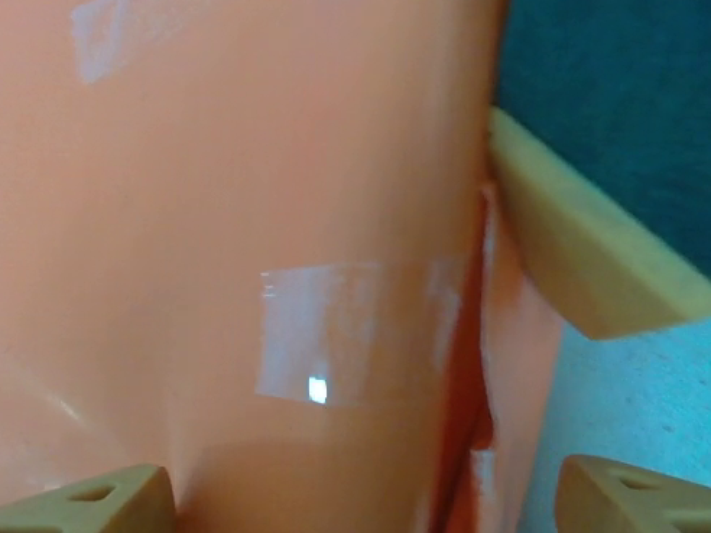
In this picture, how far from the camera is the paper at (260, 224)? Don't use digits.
Nine centimetres.
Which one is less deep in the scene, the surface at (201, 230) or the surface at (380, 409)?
The surface at (380, 409).
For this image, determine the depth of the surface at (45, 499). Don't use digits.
Eight centimetres.
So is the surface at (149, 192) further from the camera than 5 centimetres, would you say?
Yes.
